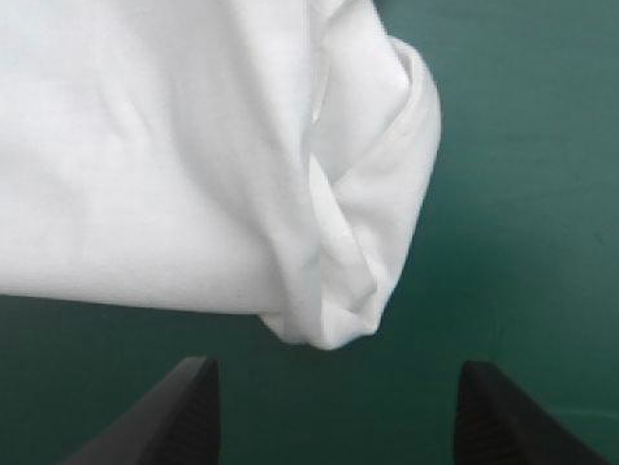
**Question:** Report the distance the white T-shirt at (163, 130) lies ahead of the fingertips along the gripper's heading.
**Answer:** 78 mm

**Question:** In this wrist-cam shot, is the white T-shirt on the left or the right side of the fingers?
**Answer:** left

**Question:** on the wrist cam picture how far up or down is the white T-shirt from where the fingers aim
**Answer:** up: 37 mm

